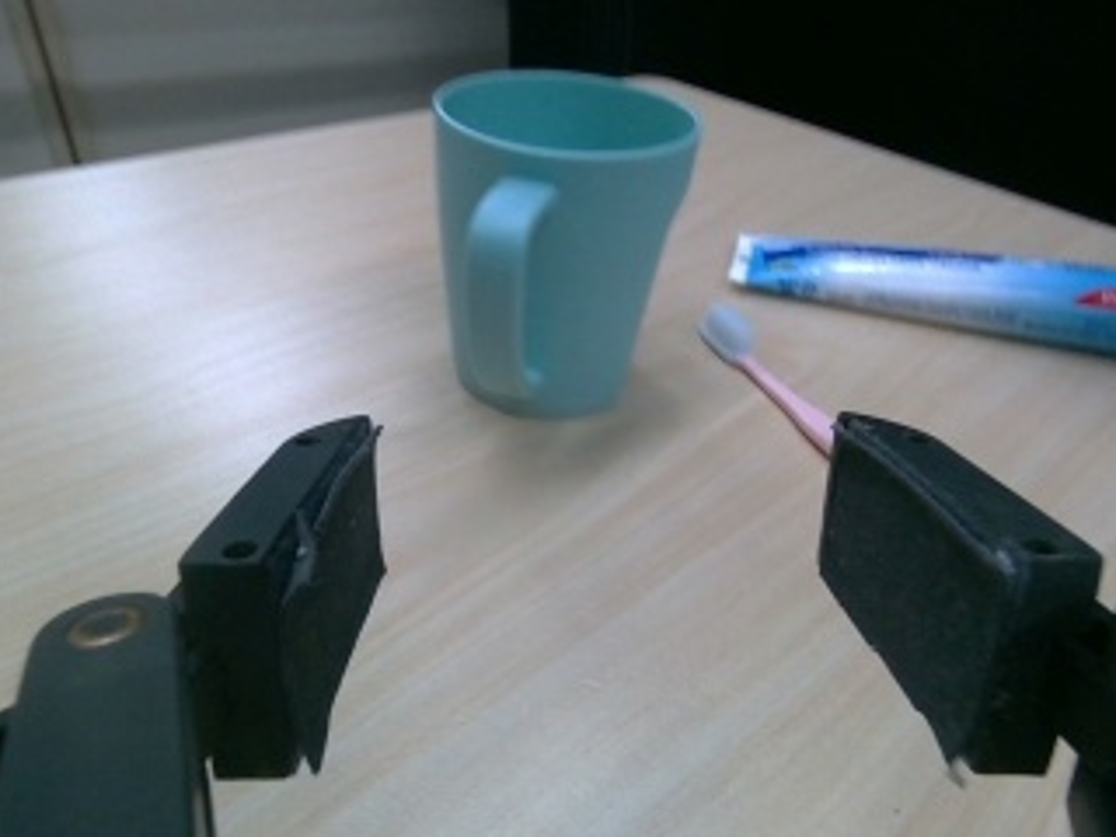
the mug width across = 70 millimetres
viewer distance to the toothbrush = 326 millimetres
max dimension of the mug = 125 millimetres
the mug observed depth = 281 millimetres
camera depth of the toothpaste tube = 330 millimetres
